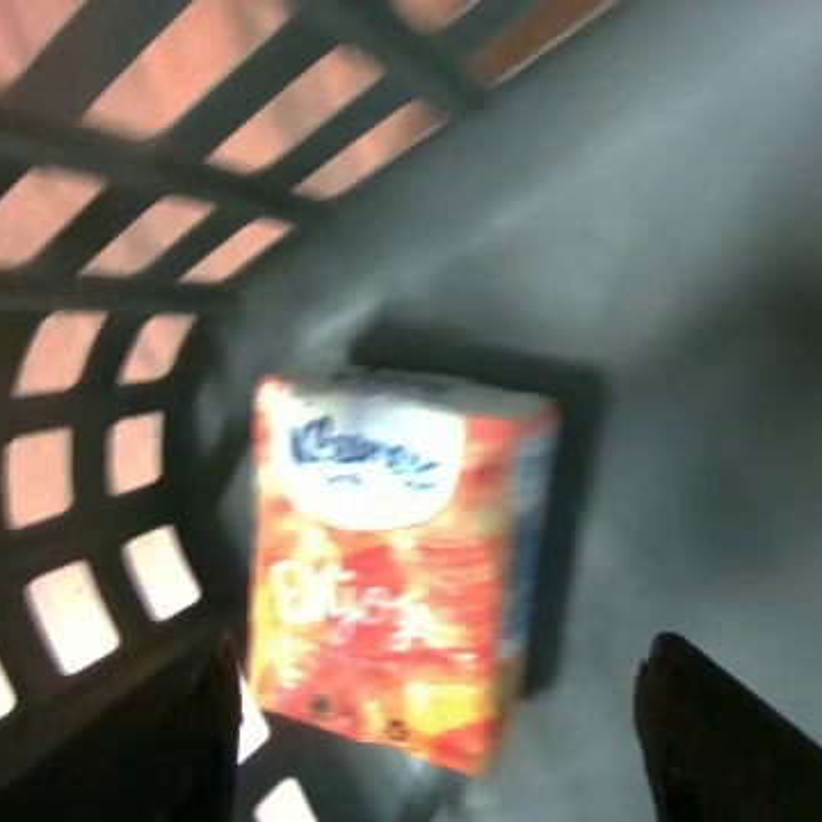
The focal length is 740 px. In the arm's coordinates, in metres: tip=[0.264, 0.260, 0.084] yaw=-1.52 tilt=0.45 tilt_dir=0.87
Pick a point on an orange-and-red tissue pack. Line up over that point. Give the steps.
Orange-and-red tissue pack: at (396, 574)
Where the gripper would land: (500, 576)
Gap right in the image ≈ -0.018 m
Gap up in the image ≈ -0.001 m
Image right, in the arm's axes = (cos(yaw), sin(yaw)) = (cos(-1.52), sin(-1.52)) = (0.051, -0.999)
Image up, in the arm's axes = (-sin(yaw), cos(yaw)) = (0.999, 0.051)
Move = gap right * image right + gap up * image up = -0.018 * (0.051, -0.999) + (-0.001) * (0.999, 0.051) = (-0.002, 0.018) m
New position = tip + move = (0.264, 0.260) + (-0.002, 0.018) = (0.262, 0.278) m
Distance to move = sqrt((-0.002)^2 + 0.018^2) = 0.018 m
Lined up before moving (within 0.02 m)? 0.018 < 0.02, so yes
